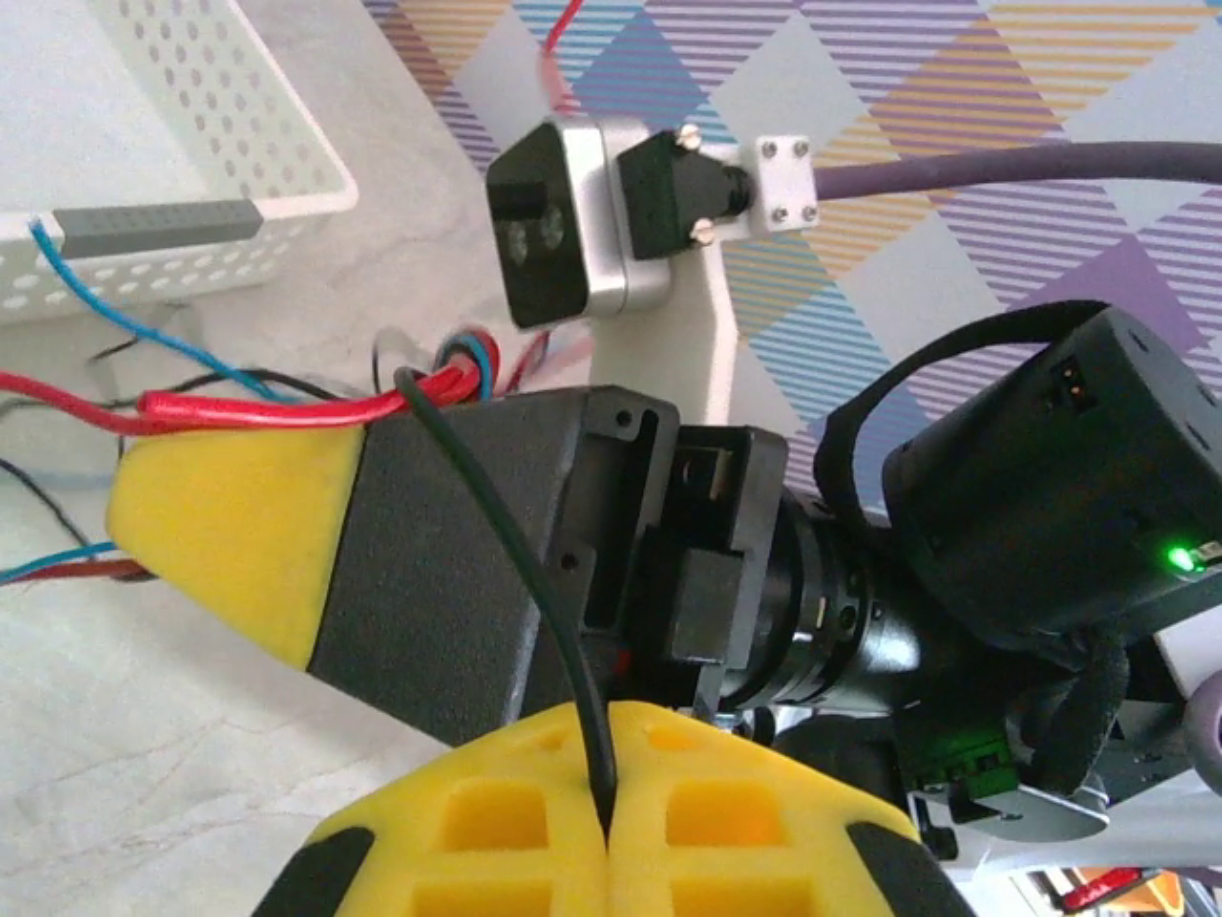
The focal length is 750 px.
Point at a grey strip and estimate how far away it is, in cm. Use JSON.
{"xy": [96, 230], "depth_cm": 26.1}
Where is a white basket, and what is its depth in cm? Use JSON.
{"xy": [138, 104], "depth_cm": 39.9}
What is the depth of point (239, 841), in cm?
27.9
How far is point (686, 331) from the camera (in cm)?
16.0
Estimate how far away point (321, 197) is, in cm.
34.8
